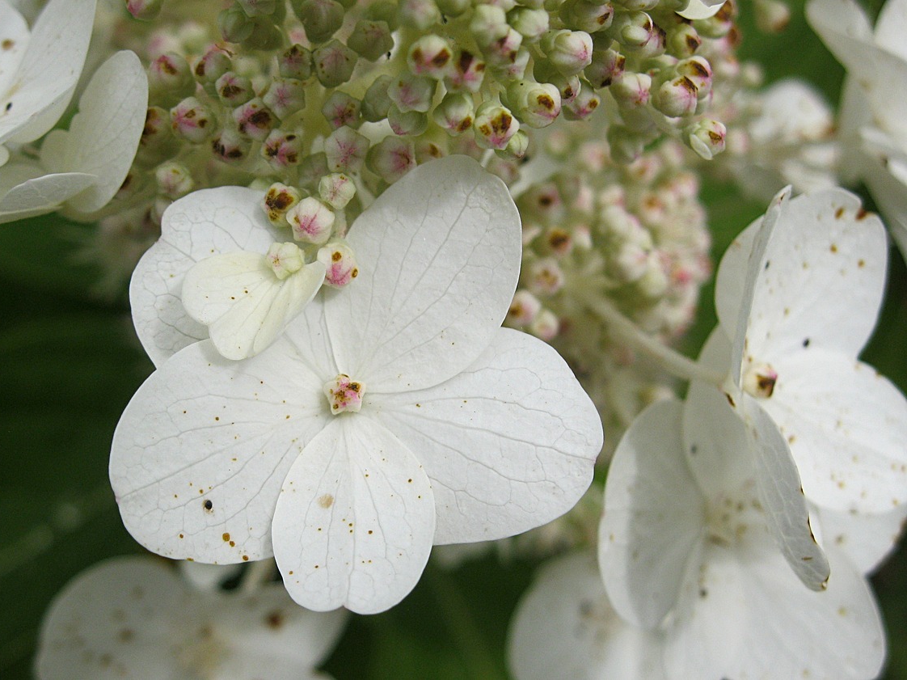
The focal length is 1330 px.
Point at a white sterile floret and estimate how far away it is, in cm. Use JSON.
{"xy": [399, 421], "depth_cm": 10.5}
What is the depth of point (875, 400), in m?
0.121
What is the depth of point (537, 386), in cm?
10.2
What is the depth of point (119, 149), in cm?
10.5
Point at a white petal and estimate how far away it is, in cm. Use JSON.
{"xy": [427, 276], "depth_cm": 10.4}
